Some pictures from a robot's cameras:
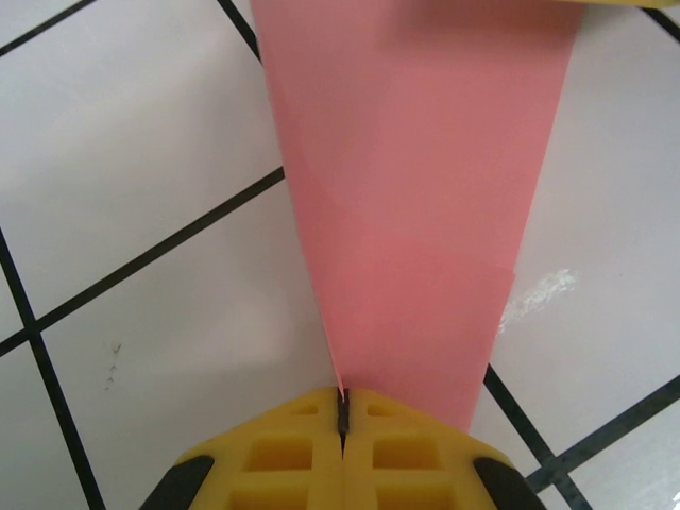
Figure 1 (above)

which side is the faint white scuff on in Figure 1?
right

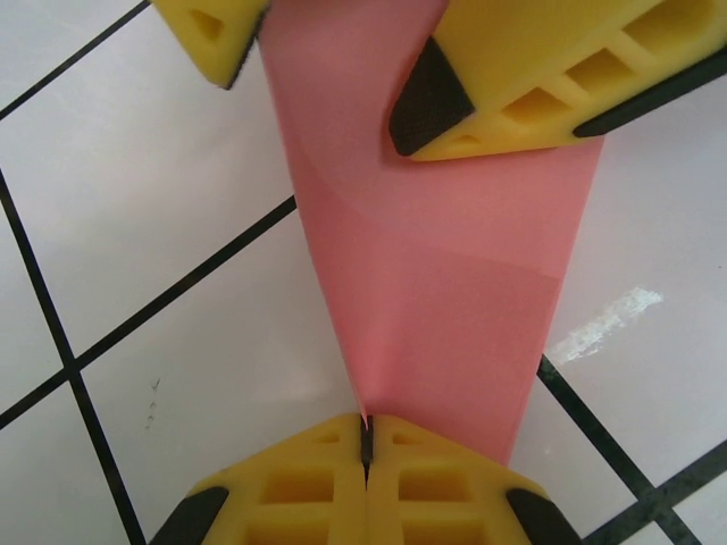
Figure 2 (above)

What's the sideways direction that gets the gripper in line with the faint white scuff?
right

